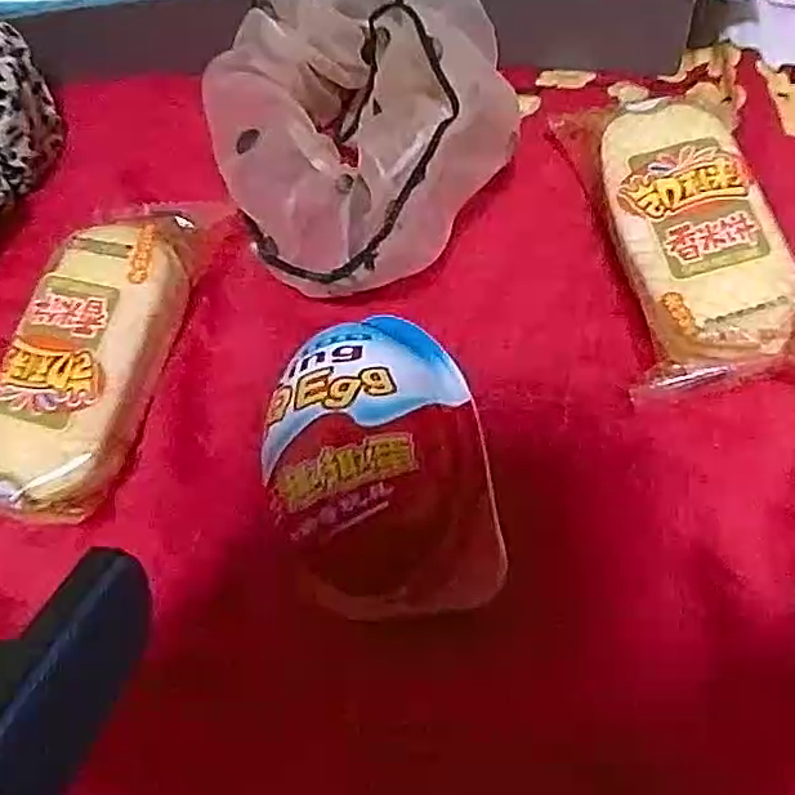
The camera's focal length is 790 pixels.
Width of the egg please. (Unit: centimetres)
about 4.5 cm
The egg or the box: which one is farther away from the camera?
the box
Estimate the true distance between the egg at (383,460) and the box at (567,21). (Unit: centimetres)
about 17.0 cm
